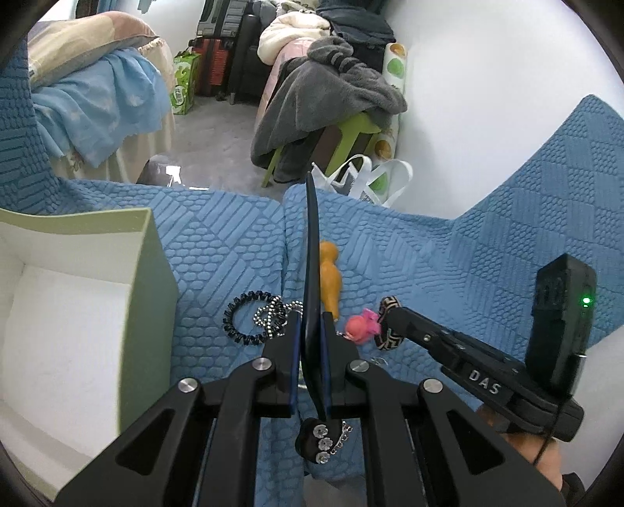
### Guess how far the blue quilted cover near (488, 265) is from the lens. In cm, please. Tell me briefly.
Depth: 34.7 cm.

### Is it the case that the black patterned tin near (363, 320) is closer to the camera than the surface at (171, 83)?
This photo doesn't show any black patterned tin.

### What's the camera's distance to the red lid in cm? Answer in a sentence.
There isn't a red lid in this view.

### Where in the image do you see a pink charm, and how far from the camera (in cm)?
(361, 327), 21.7 cm

